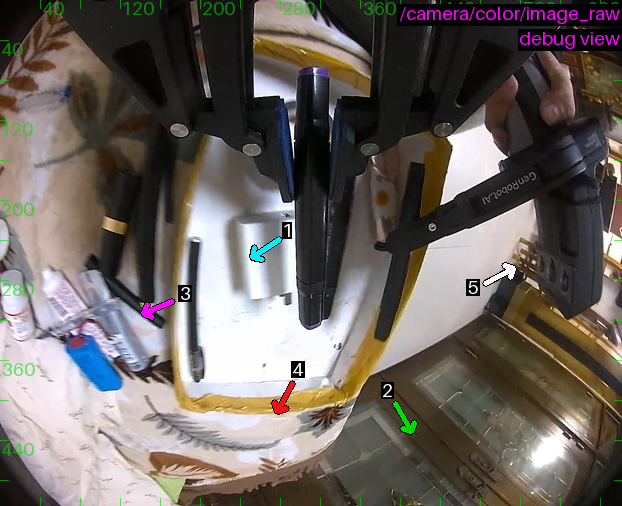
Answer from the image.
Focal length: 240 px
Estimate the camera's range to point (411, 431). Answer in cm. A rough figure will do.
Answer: ~89 cm.
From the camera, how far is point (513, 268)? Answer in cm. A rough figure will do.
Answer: ~207 cm.
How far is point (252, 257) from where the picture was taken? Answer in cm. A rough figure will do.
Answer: ~16 cm.
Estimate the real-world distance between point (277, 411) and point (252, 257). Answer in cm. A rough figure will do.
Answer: ~16 cm.
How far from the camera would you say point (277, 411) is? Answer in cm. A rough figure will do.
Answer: ~20 cm.
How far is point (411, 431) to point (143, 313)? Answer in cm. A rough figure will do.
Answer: ~131 cm.
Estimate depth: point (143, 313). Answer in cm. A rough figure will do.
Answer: ~15 cm.
